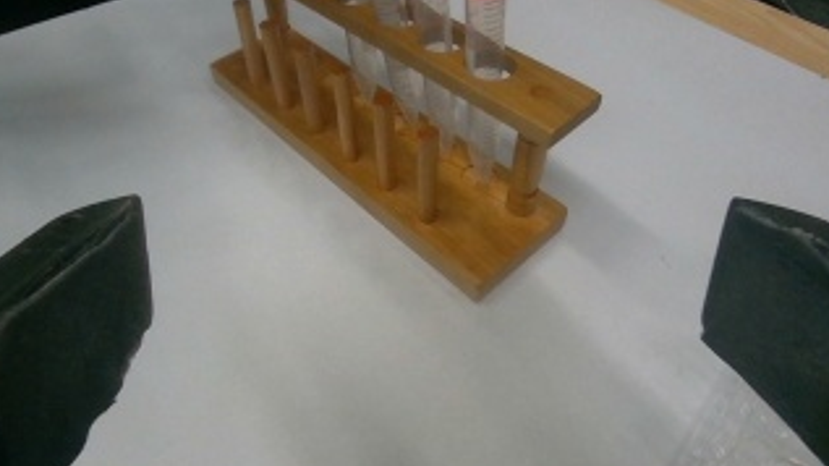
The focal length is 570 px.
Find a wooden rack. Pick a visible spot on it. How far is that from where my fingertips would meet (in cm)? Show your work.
Where the fingertips would meet: at (412, 218), depth ≈ 11.2 cm
Wooden rack: at (472, 223), depth ≈ 27.8 cm
Ahead = object depth − fingertip depth = 27.8 − 11.2 = 16.6 cm
Right of the fingertips ≈ 4.2 cm
Down from the fingertips ≈ 1.2 cm
Distance = √(ahead² + right² + down²) = √(16.6² + 4.2² + 1.2²) = 17.2 cm
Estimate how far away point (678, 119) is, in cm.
34.6
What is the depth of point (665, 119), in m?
0.35
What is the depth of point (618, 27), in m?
0.42
